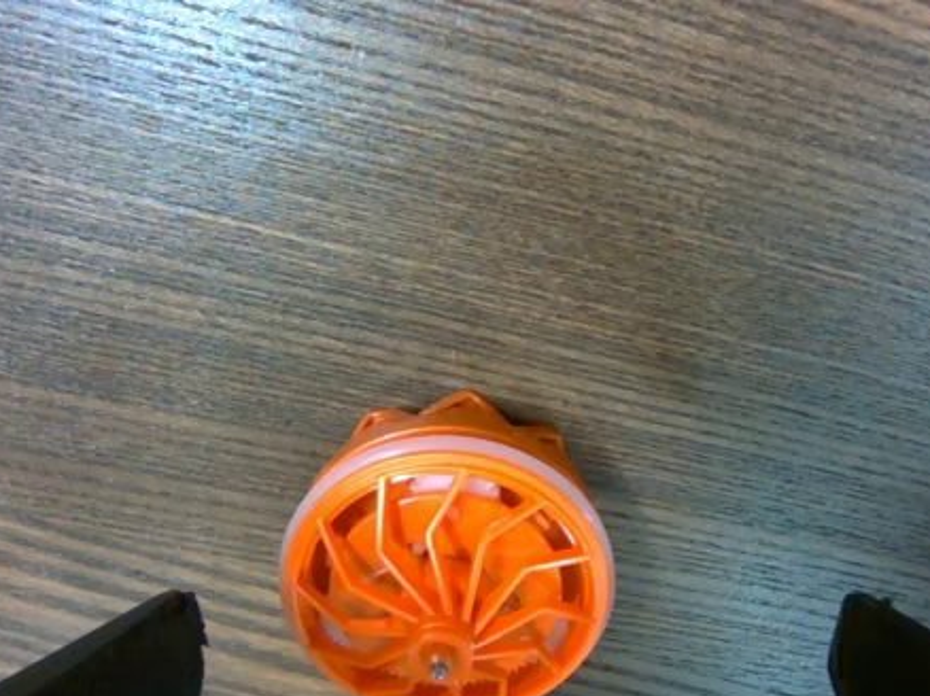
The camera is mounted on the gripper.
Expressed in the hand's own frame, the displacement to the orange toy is 1 cm left, 0 cm up and 1 cm forward.
